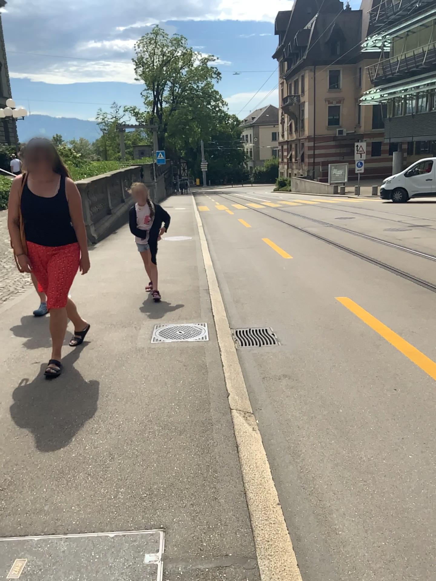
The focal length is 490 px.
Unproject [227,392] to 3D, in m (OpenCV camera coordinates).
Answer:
(0.07, 0.70, 3.16)

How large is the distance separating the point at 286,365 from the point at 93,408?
1.54 metres

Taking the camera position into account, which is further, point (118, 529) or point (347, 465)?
point (347, 465)

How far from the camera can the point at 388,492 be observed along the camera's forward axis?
2299mm

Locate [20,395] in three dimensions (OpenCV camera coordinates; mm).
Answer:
(-1299, 732, 3221)

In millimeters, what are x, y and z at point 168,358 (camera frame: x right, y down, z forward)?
(-384, 584, 3820)

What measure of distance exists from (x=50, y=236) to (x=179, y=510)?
2.28 metres

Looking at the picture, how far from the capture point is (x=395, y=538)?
201cm

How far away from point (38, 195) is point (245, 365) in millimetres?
2033

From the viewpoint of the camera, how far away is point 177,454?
2.52 m

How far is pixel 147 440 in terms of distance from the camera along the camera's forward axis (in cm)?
265

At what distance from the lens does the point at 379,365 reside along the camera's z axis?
372 centimetres

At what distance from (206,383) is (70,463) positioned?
1.13 meters

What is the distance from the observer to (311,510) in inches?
86.3

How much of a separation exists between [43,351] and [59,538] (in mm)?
2323

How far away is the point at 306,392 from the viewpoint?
3350mm

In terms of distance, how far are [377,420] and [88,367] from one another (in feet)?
6.82

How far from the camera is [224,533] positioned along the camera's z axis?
1949 millimetres

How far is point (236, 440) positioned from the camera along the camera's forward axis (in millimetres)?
2633
